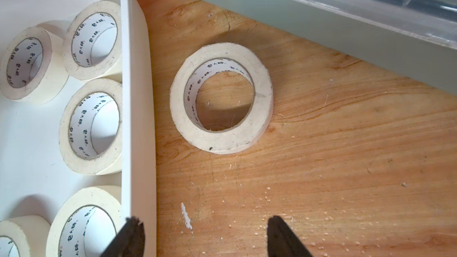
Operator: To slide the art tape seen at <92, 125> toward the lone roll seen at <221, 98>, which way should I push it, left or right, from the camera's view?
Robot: Right
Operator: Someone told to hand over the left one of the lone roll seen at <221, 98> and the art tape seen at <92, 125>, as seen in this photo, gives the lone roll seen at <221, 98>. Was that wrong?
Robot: Yes
